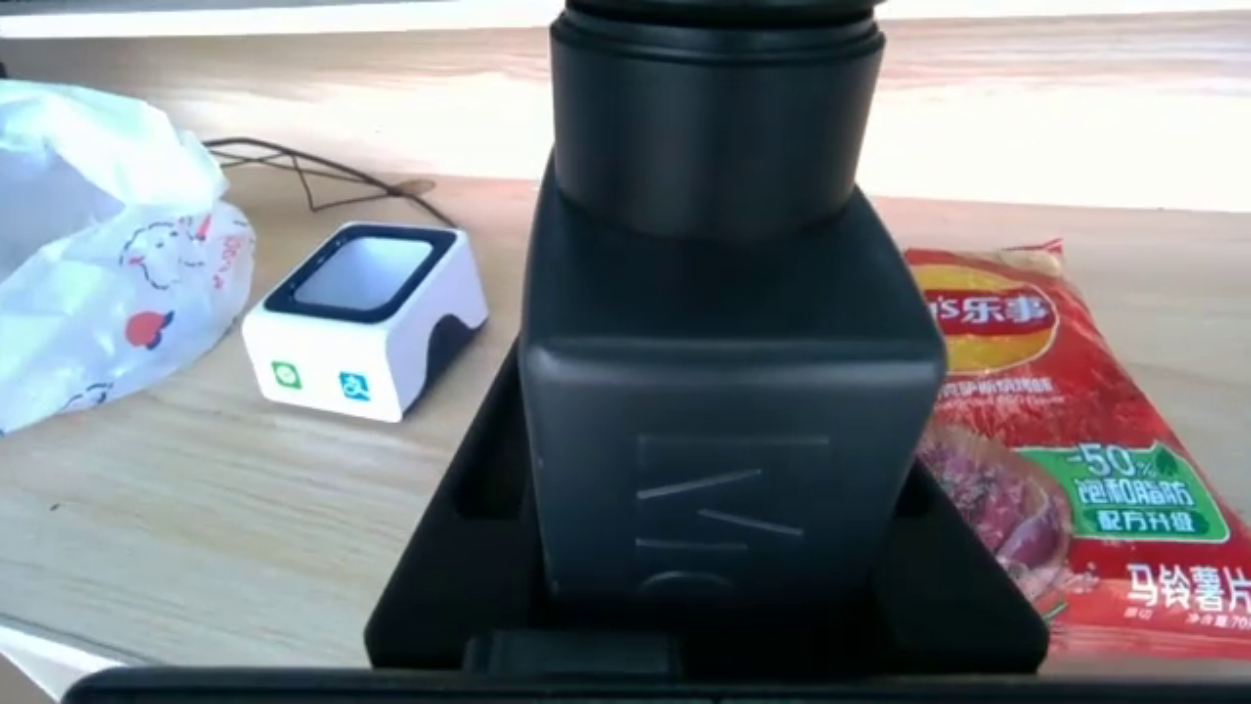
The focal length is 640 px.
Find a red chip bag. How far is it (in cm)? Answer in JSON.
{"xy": [1052, 452], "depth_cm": 22.8}
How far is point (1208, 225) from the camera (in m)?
0.46
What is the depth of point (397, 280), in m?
0.36
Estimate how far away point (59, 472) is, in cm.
34.3
